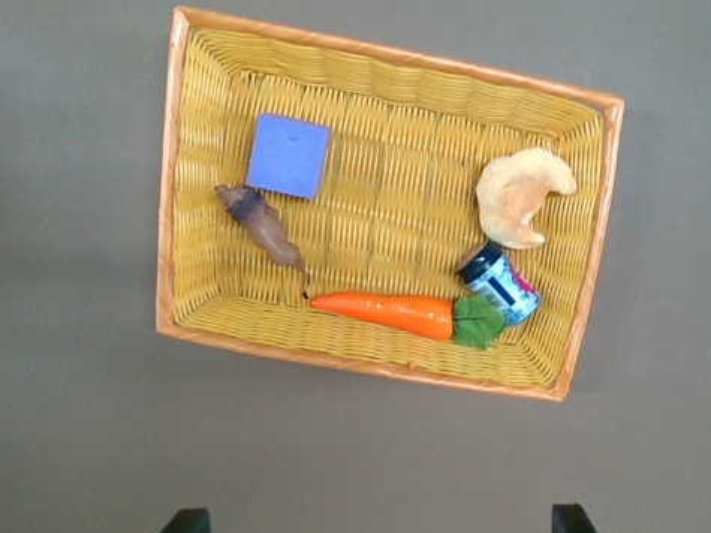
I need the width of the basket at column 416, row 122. I'd say 397 millimeters.
